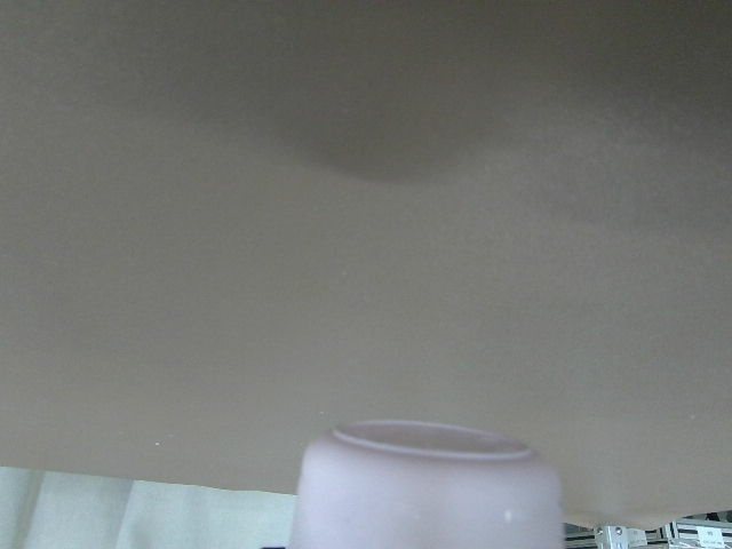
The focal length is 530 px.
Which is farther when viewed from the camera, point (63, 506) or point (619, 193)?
point (63, 506)

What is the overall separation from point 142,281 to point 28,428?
0.330 m

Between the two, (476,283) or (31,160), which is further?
(476,283)

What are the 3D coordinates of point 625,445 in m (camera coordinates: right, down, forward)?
(0.178, 0.116, 0.366)

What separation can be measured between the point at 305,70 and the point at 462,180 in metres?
0.049

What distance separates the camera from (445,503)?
0.088 m

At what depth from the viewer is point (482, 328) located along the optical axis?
215 millimetres

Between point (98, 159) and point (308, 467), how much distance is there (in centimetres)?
9.4

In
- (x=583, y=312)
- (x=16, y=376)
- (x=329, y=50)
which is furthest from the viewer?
(x=16, y=376)

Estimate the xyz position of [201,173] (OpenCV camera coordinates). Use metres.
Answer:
(-0.043, -0.027, 0.139)

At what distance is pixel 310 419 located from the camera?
0.352 m

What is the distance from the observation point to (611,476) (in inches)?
18.11

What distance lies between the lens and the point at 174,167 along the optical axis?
0.453ft

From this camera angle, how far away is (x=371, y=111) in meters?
0.117

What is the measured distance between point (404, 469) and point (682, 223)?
4.23 inches

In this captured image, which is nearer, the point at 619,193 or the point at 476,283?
the point at 619,193

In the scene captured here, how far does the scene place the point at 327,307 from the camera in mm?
205

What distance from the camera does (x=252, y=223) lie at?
15.8 cm

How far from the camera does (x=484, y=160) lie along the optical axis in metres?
0.128

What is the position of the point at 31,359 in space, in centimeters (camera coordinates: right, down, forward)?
(-17.7, 4.3, 28.1)

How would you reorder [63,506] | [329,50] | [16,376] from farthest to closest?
1. [63,506]
2. [16,376]
3. [329,50]

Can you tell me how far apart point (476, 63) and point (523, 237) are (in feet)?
0.212

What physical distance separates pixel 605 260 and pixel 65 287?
19.3 cm
